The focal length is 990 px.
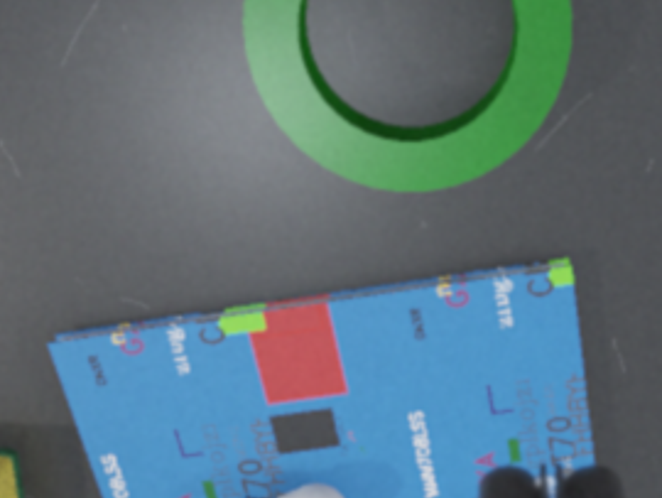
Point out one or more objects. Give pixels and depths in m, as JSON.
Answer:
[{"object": "book", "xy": [332, 418], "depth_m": 0.417}]

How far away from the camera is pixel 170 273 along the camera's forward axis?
0.41m

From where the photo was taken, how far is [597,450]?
0.42m

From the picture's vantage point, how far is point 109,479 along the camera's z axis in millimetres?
440

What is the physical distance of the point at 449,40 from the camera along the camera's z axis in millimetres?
367

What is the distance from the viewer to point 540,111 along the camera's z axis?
34.8cm
